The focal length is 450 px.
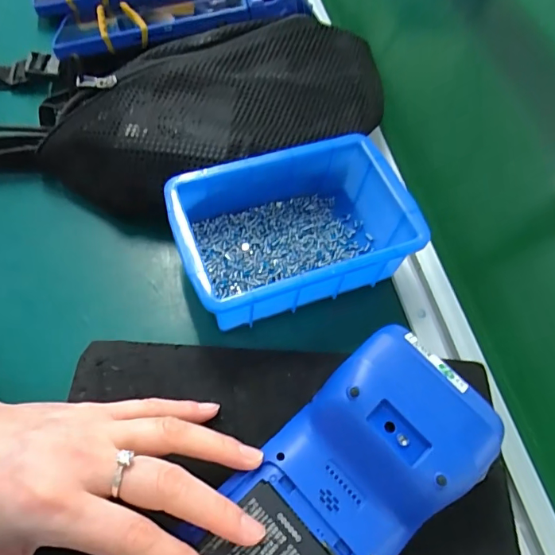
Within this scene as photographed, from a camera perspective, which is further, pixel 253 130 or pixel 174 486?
pixel 253 130

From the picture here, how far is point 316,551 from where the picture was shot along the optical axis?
0.21 meters

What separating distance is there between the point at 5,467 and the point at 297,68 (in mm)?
316

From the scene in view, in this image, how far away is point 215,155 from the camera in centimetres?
29.7

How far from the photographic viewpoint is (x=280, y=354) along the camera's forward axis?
279 millimetres

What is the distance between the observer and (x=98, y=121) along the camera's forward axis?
1.000 feet

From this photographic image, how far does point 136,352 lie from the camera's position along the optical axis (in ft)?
0.89

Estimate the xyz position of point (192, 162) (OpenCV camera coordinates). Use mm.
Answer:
(-56, -76, 295)

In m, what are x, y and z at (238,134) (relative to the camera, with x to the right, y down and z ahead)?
(-0.027, -0.097, 0.304)

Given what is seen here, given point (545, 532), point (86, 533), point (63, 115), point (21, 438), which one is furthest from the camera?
point (63, 115)

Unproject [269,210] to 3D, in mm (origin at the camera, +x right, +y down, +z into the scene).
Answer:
(-6, -50, 332)

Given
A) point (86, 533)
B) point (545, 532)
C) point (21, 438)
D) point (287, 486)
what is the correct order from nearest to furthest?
point (86, 533) < point (21, 438) < point (287, 486) < point (545, 532)

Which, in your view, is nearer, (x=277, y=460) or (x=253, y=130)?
(x=277, y=460)

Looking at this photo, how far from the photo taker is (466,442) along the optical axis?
212 millimetres

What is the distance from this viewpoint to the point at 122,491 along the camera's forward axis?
195mm

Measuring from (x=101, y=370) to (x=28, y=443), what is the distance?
6.9cm

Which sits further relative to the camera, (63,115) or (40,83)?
(40,83)

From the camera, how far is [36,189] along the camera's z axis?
33.4 centimetres

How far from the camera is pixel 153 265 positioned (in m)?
0.31

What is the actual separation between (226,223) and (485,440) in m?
0.21

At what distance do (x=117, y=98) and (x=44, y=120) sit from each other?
74 mm

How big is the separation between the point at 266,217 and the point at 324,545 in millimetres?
208

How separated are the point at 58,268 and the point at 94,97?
0.400 feet
